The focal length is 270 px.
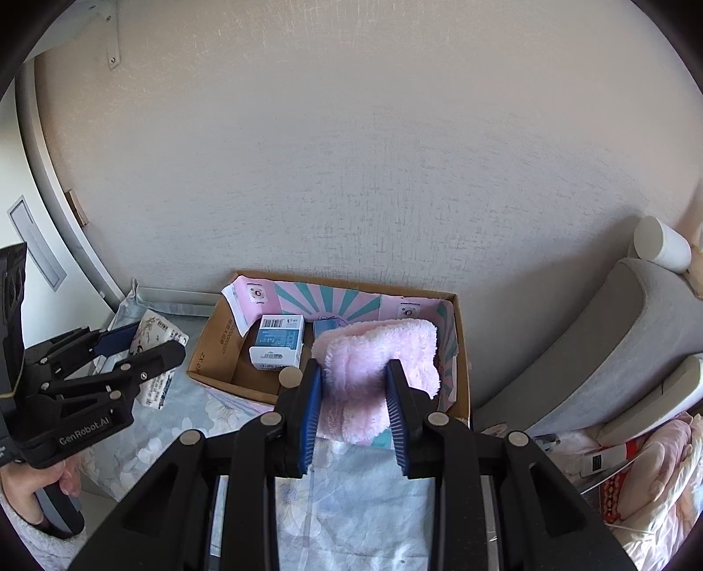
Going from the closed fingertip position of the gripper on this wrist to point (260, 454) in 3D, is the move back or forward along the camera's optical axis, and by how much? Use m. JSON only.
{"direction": "back", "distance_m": 0.070}

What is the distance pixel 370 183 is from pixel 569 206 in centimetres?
24.1

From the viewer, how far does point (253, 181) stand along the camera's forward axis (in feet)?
0.885

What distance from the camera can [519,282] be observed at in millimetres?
322

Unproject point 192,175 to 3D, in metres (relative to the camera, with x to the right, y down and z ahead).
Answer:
(-0.191, -0.146, 0.266)

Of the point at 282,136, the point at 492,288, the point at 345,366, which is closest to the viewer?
the point at 345,366

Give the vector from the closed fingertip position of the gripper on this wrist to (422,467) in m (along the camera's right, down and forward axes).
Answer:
(0.019, 0.012, -0.067)

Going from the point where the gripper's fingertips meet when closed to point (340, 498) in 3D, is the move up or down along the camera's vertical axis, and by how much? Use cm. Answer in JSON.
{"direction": "down", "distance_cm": 20.7}

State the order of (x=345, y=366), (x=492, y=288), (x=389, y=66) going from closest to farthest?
1. (x=345, y=366)
2. (x=389, y=66)
3. (x=492, y=288)

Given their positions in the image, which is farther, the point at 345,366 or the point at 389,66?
the point at 389,66

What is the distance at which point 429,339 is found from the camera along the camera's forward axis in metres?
0.139

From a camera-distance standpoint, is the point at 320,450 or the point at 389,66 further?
the point at 320,450

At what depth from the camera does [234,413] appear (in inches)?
12.83

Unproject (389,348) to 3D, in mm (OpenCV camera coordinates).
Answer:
(18, 24, 119)

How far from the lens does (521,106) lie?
0.165 metres

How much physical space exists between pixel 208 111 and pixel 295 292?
0.868 ft

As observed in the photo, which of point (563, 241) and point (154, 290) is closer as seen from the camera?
point (563, 241)

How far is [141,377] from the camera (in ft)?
0.418

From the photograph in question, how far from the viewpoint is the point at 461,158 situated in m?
0.223

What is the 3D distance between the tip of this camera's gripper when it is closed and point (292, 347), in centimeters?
24.8

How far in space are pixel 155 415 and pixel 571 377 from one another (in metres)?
0.654

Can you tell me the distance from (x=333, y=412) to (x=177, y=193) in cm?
33.6

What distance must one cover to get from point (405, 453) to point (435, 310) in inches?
12.01

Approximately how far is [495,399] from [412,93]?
0.644 meters

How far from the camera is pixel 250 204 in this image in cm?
29.3

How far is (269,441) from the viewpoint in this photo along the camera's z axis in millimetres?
69

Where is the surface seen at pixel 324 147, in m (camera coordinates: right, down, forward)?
(-0.024, -0.145, 0.236)
